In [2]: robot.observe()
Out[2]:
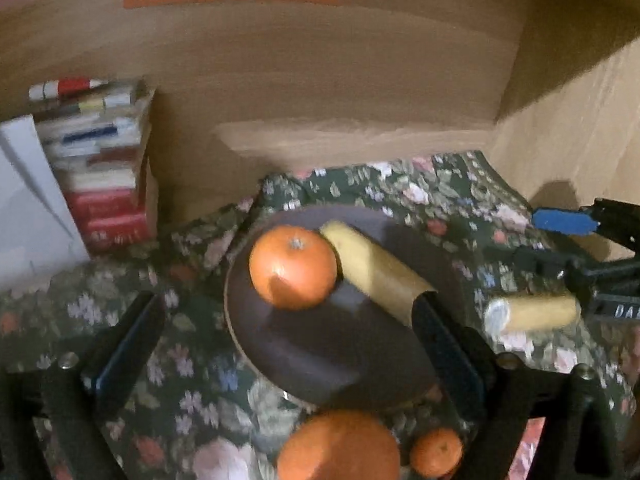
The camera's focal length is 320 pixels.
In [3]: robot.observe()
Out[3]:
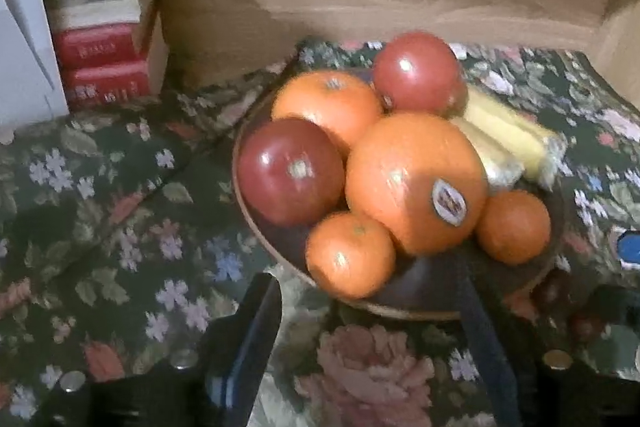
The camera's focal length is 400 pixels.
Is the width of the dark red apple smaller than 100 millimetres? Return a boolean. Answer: True
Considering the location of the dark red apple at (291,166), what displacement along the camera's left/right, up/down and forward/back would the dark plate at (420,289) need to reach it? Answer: Left: 55 millimetres, up: 54 millimetres and back: 10 millimetres
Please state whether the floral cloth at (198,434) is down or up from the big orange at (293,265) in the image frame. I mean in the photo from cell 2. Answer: Down
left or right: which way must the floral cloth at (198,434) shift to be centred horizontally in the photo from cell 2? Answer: Right
